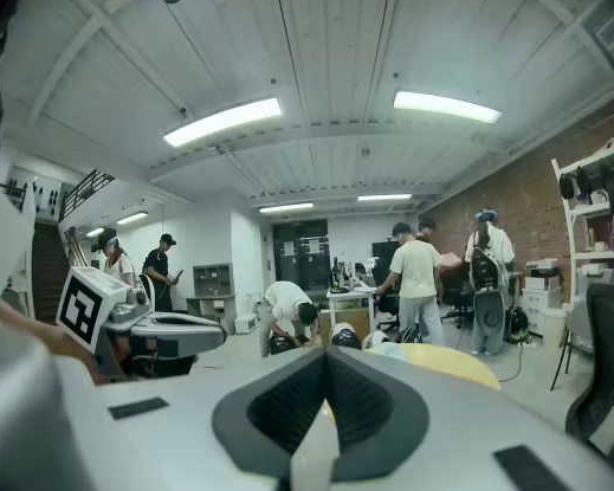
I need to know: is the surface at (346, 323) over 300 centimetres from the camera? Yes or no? no
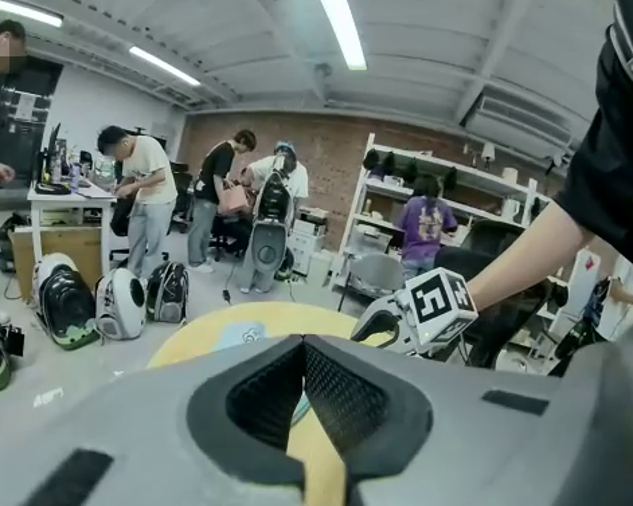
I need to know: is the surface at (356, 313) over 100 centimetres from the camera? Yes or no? yes
